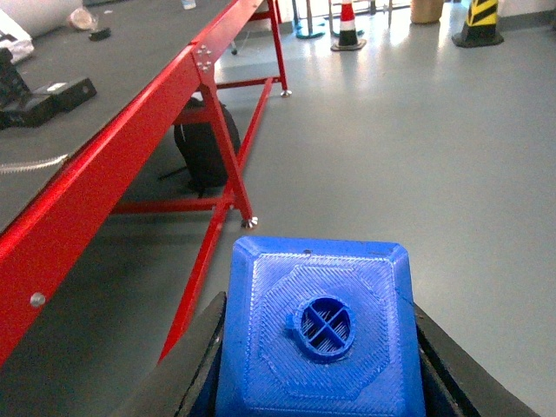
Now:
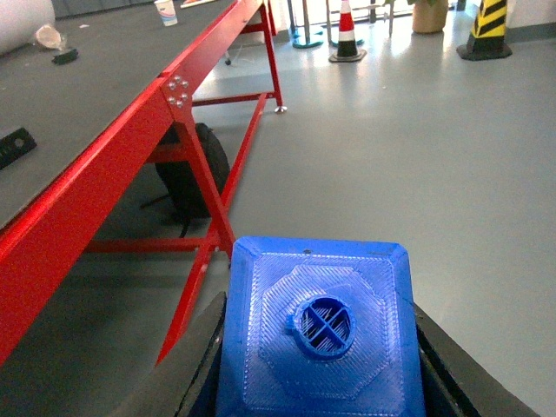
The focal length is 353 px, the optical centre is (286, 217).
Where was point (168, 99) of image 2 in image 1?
[197, 63]
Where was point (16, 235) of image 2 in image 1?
[101, 143]
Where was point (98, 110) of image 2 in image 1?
[142, 69]
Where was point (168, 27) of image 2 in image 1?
[188, 10]
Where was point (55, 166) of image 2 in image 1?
[118, 104]
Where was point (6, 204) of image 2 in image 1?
[89, 125]
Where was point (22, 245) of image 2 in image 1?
[105, 151]
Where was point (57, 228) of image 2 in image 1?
[124, 146]
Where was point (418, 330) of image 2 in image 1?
on the gripper
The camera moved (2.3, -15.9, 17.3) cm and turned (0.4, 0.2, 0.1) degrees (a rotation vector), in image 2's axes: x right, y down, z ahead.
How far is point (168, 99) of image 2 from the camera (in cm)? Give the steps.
In image 1: (197, 63)
Lens distortion: small
With the camera's turn undone = (197, 63) rotated by (-0.4, -0.2, -0.1) degrees = (196, 66)
Disparity in y = 66 - 99 = -33 px
Pixels from centre = 66 - 217 = -151 px
Depth = (focal length * move down - pixels from centre * move ahead) / disparity = (353 * (-15.9) - (-151) * 17.3) / (-33) = (-5612.7 - (-2612.3)) / (-33) = -3000.4 / (-33) = 90.9 cm
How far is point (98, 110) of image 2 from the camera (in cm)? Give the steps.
In image 1: (142, 69)
Lens distortion: small
With the camera's turn undone = (142, 69) rotated by (-0.4, -0.2, -0.1) degrees = (141, 72)
Disparity in x = 141 - 98 = 43 px
Pixels from centre = 141 - 286 = -145 px
Depth = (focal length * move right - pixels from centre * move ahead) / disparity = (353 * 2.3 - (-145) * 17.3) / 43 = (811.9 - (-2508.5)) / 43 = 3320.4 / 43 = 77.2 cm
